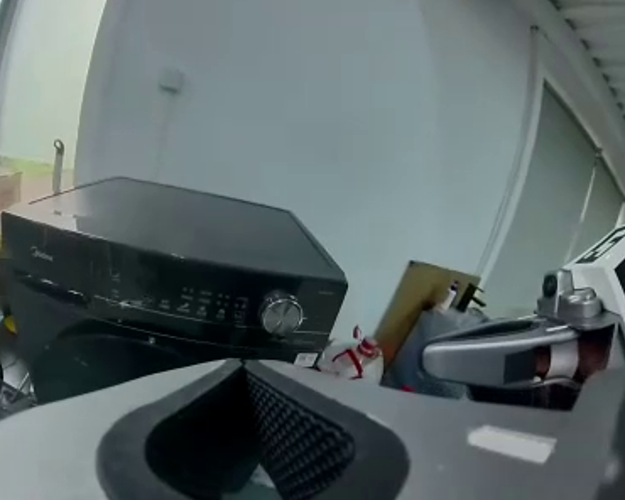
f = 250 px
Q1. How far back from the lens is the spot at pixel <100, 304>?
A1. About 29.0 cm.

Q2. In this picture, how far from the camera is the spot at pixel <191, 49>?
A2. About 75.5 cm.

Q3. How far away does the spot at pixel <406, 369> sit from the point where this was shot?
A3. About 151.3 cm.

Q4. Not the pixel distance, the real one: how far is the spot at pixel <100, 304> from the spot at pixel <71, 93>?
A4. About 136.7 cm.

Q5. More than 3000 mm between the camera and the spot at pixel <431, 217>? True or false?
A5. False.

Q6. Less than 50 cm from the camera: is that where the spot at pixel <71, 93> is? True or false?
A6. False.

